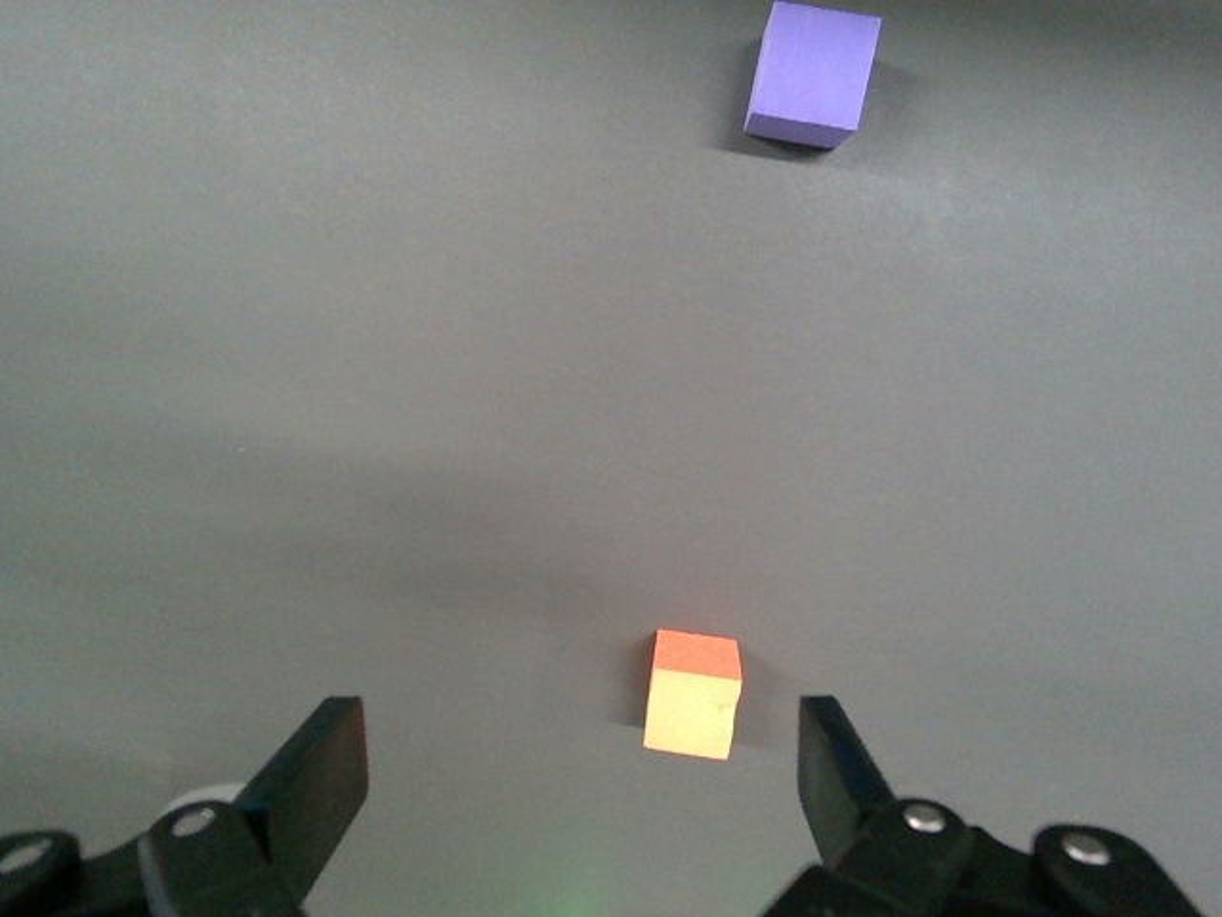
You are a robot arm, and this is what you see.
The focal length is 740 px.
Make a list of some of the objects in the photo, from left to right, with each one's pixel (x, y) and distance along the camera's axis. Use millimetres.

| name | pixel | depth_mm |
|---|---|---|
| white round object | [220, 791] | 616 |
| orange cube | [695, 681] | 497 |
| purple cube | [812, 75] | 419 |

